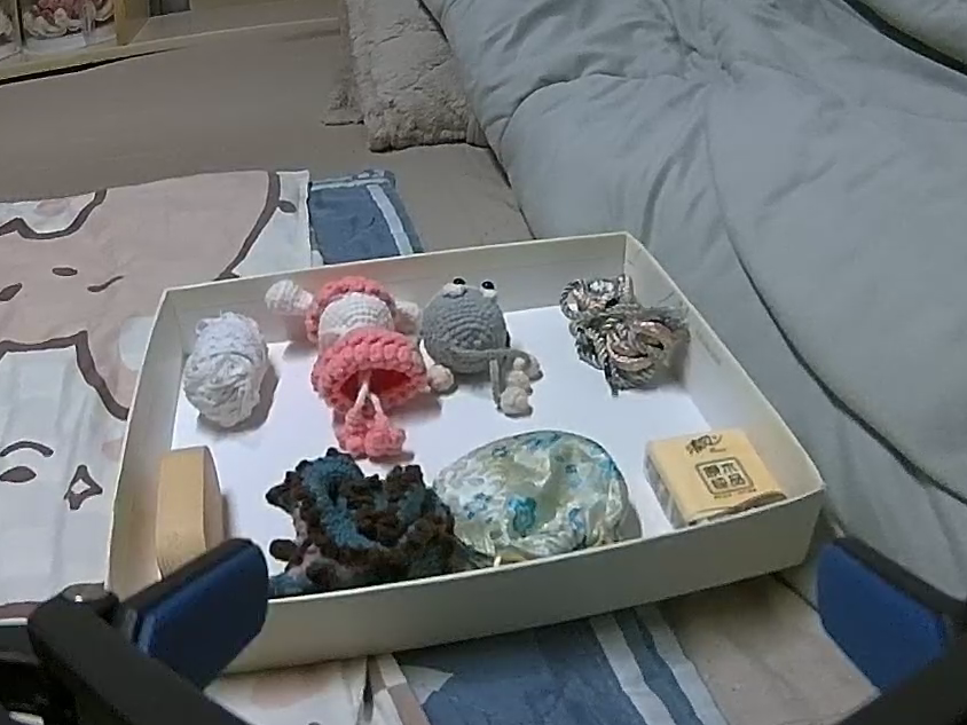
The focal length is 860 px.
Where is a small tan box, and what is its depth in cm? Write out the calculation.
Pixel: (700, 478)
Endpoints: (653, 488), (761, 458)
Apparent size = √((761 - 653)² + (488 - 458)²) = 112 px
Actual size ≈ 5.7 cm
Distance = focal length × actual size / apparent size = 860 × 5.7 / 112 = 43.8 cm
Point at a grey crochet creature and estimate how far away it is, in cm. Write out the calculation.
Pixel: (464, 332)
Endpoints: (437, 293), (506, 413)
Apparent size = √((506 - 437)² + (413 - 293)²) = 138 px
Actual size ≈ 8.2 cm
Distance = focal length × actual size / apparent size = 860 × 8.2 / 138 = 51.1 cm
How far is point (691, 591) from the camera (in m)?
0.378
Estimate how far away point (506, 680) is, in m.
0.336
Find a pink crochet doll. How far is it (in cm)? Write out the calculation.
Pixel: (369, 369)
Endpoints: (312, 383), (416, 330)
Apparent size = √((416 - 312)² + (383 - 330)²) = 117 px
Actual size ≈ 6.5 cm
Distance = focal length × actual size / apparent size = 860 × 6.5 / 117 = 47.8 cm
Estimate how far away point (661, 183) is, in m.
0.593
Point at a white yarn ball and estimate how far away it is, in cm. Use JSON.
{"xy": [229, 363], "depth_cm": 45.7}
